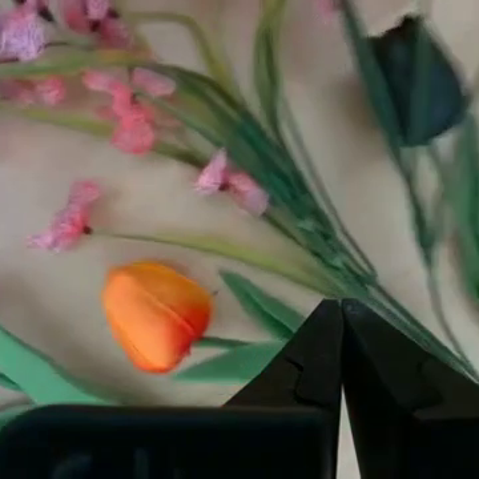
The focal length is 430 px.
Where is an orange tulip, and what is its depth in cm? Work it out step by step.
Location: (156, 313)
Opposite edges: (107, 274), (191, 345)
Size in the image = √((191 - 107)² + (345 - 274)²) = 110 px
Physical size ≈ 4.5 cm
Distance = focal length · physical size / size in the image = 430 · 4.5 / 110 = 17.6 cm
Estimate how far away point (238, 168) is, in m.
0.175
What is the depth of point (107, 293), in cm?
17.2
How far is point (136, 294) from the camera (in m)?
0.169
